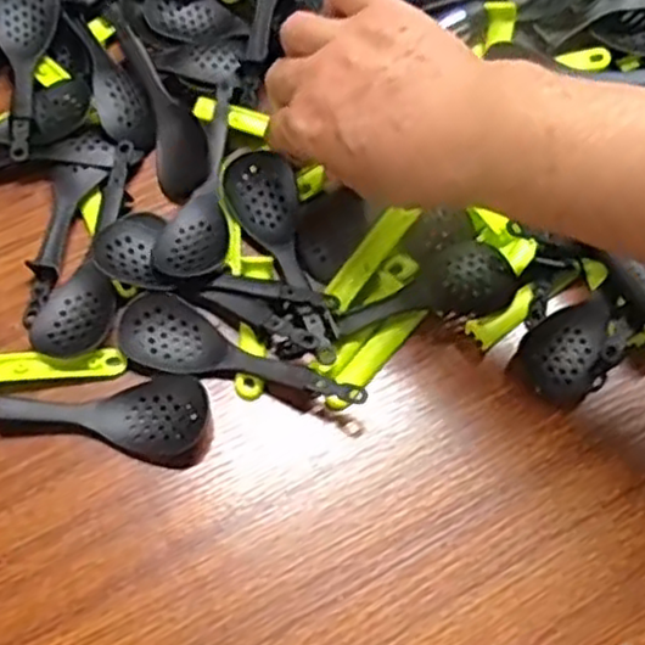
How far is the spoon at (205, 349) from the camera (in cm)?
42.2
